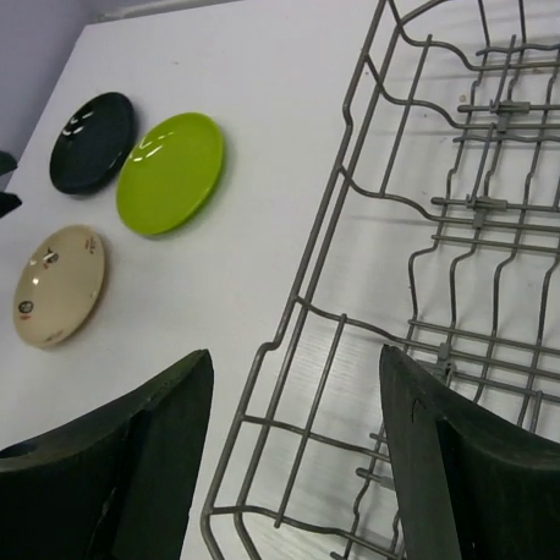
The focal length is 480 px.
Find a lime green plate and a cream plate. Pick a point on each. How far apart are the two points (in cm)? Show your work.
Lime green plate: pixel (170, 173), depth ≈ 54.2 cm
Cream plate: pixel (59, 286), depth ≈ 57.1 cm
Gap across the image ≈ 19.1 cm
Depth gap = 57.1 − 54.2 = 2.9 cm
Straight-line distance = √(gap across the image² + depth gap²) = √(19.1² + 2.9²) = 19.3 cm
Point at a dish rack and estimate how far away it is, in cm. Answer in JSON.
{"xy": [526, 157], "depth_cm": 36.4}
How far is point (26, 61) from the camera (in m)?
0.733
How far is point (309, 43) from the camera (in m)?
0.517
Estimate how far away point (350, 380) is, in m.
0.374
